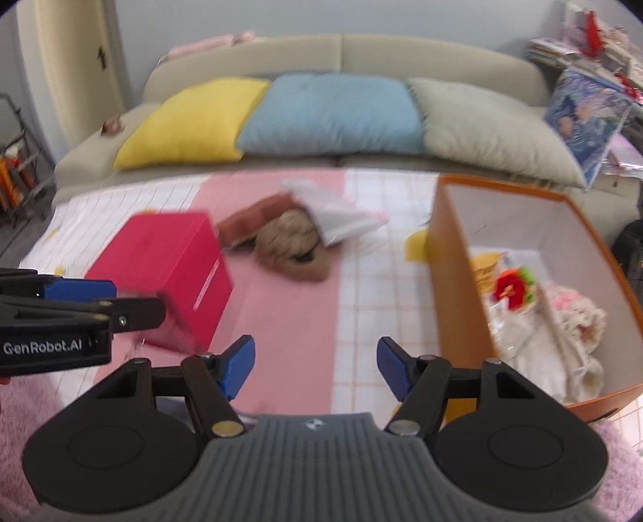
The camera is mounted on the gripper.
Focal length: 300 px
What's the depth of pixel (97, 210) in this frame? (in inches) About 23.0 inches.
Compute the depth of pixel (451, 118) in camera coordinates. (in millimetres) About 553 millimetres.
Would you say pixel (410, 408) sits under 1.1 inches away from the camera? No.
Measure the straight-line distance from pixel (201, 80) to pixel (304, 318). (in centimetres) About 129.4 centimetres.
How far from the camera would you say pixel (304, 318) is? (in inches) About 13.6 inches.
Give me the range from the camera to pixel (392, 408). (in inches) About 10.4 inches.
